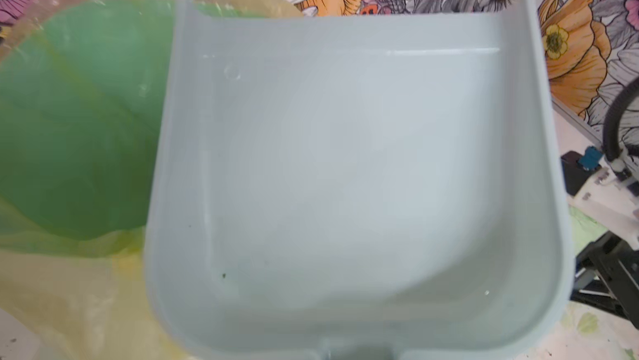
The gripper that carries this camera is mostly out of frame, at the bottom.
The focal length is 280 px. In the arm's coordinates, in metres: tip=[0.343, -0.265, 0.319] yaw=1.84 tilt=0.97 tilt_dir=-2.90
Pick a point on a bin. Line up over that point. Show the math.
Bin: pixel (59, 121)
Going straight down, the gripper lands at: (349, 352)
Error right in the image: about -0.247 m
Error up in the image: about 0.162 m
Image right, in the arm's axes = (cos(yaw), sin(yaw)) = (cos(1.84), sin(1.84)) = (-0.266, 0.964)
Image up, in the arm's axes = (-sin(yaw), cos(yaw)) = (-0.964, -0.266)
Move = error right * image right + error up * image up = -0.247 * (-0.266, 0.964) + 0.162 * (-0.964, -0.266) = (-0.090, -0.281) m
New position = tip + move = (0.343, -0.265) + (-0.090, -0.281) = (0.253, -0.546) m
Length of the move = sqrt((-0.090)^2 + (-0.281)^2) = 0.295 m
Already lined up (within 0.02 m)? 0.295 >= 0.02, so no
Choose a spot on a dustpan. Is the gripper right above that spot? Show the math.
Dustpan: pixel (360, 165)
Going straight down, the gripper lands at: (349, 352)
Error right in the image: about 0.001 m
Error up in the image: about 0.059 m
Image right, in the arm's axes = (cos(yaw), sin(yaw)) = (cos(1.84), sin(1.84)) = (-0.266, 0.964)
Image up, in the arm's axes = (-sin(yaw), cos(yaw)) = (-0.964, -0.266)
Move = error right * image right + error up * image up = 0.001 * (-0.266, 0.964) + 0.059 * (-0.964, -0.266) = (-0.057, -0.015) m
New position = tip + move = (0.343, -0.265) + (-0.057, -0.015) = (0.286, -0.280) m
Length of the move = sqrt((-0.057)^2 + (-0.015)^2) = 0.059 m
Lined up (within 0.02 m)? 0.059 >= 0.02, so no
